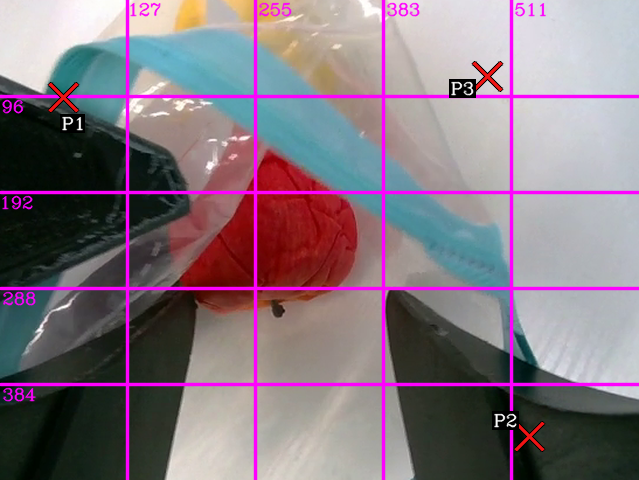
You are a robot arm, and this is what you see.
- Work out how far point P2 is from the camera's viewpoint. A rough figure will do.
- Approximately 62 millimeters.
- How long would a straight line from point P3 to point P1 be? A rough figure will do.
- Estimated: 164 millimeters.
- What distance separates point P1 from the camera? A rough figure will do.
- The depth is 73 millimeters.
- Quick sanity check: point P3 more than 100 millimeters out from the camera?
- yes
